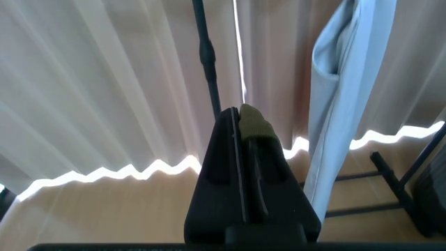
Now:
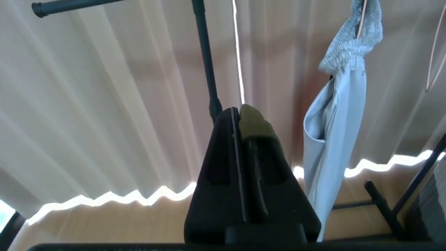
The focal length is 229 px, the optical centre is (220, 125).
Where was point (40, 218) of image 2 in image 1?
[31, 194]
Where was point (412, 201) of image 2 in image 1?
[422, 172]
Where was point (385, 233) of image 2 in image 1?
[392, 203]
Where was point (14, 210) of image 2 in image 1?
[4, 186]
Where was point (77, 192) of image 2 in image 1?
[68, 168]
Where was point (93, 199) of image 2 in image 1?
[85, 174]
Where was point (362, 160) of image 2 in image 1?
[369, 131]
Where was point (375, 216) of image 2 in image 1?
[381, 187]
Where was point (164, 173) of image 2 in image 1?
[158, 147]
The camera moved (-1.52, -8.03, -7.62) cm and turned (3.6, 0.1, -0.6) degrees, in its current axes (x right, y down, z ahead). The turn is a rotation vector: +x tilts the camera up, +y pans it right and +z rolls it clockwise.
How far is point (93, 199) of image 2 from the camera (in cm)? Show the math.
Match in image 1: (85, 174)
Lens distortion: small
With the camera's turn undone = (85, 174) rotated by (-3.6, -0.1, 0.6) degrees = (82, 188)
Shift in x = 82 − 93 = -11 px
Pixels from centre = 82 − 220 = -138 px
Depth = (focal length × move right − pixels from centre × move ahead) / shift = (229 × (-1.52) − (-138) × (-7.62)) / (-11) = (-348.08 − 1051.56) / (-11) = -1399.64 / (-11) = 127.2 cm
